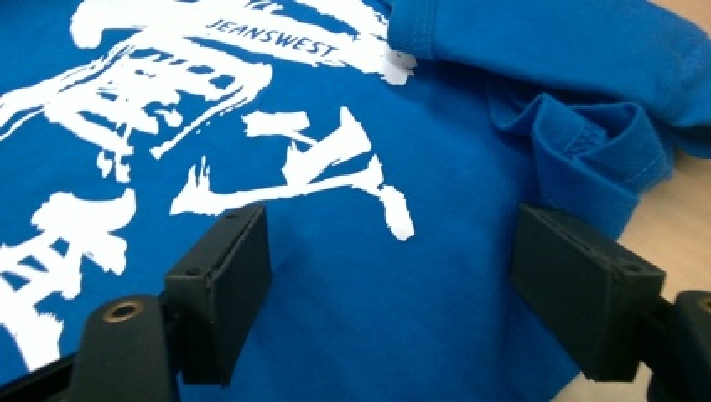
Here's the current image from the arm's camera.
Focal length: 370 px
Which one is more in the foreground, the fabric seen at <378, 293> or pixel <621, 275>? pixel <621, 275>
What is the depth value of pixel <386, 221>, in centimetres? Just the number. 9.9
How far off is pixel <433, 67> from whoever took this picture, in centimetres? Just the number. 13.6
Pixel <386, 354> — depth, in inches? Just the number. 3.4
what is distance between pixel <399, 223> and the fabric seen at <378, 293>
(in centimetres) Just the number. 2.0
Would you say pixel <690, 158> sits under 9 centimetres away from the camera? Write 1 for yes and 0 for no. 0
